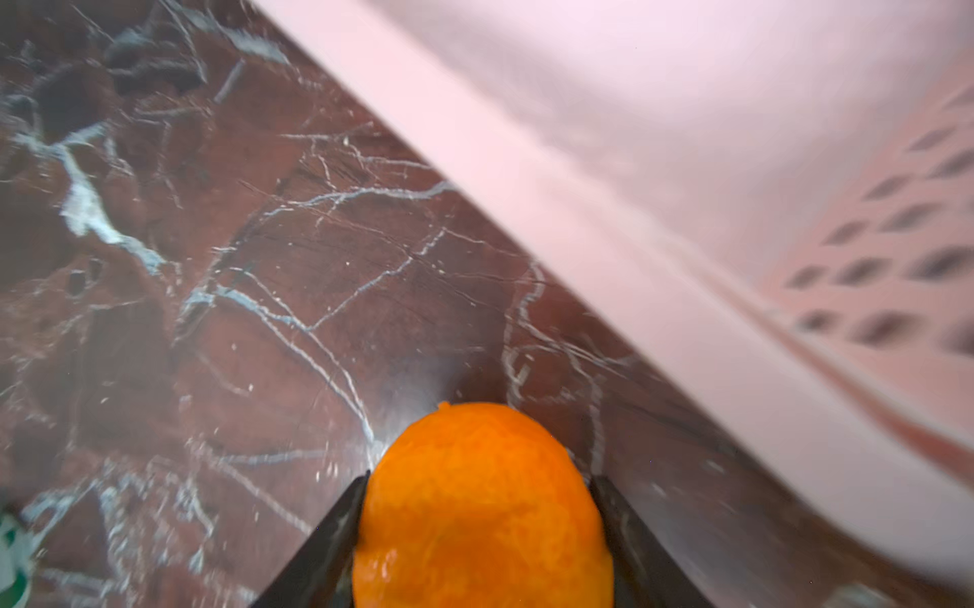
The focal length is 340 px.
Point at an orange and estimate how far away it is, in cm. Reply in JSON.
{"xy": [482, 522], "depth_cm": 6.7}
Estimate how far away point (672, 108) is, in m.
0.120
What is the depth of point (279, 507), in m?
0.140
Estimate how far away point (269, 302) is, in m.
0.146
